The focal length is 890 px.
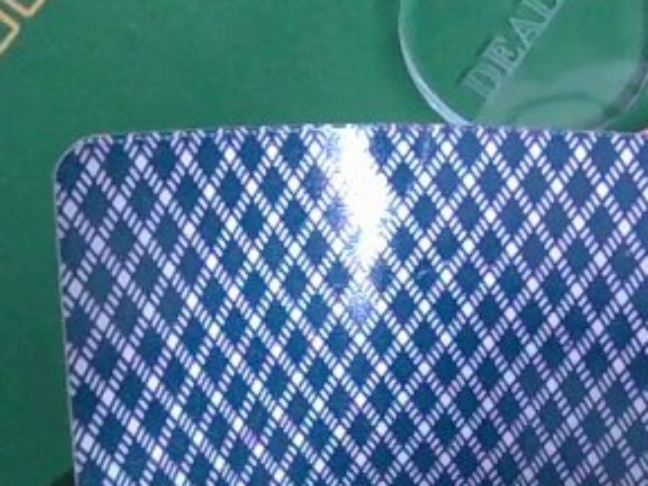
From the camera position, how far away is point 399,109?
200mm

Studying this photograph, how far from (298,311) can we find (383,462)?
1.6cm

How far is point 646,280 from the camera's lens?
7.6 cm

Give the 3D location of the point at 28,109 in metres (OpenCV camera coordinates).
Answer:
(-0.067, -0.030, 0.203)

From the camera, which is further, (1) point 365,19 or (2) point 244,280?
(1) point 365,19

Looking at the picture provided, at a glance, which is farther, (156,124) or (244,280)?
(156,124)

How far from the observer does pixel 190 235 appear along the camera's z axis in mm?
76

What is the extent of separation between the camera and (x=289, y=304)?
0.08m

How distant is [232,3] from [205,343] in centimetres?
14.3

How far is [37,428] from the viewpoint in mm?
195

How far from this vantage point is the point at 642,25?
0.643 ft

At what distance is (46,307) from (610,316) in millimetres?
149

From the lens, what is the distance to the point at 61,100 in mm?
203

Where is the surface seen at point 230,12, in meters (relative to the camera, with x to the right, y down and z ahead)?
(-0.022, -0.054, 0.204)

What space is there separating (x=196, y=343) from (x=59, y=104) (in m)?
0.14

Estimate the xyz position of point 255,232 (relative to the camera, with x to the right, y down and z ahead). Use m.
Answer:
(-0.006, -0.001, 0.076)

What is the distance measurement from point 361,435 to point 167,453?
17 millimetres

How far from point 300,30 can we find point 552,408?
5.61 inches

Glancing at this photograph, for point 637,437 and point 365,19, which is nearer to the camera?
point 637,437

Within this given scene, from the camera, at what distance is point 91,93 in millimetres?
203

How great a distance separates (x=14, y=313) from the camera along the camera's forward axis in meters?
0.20
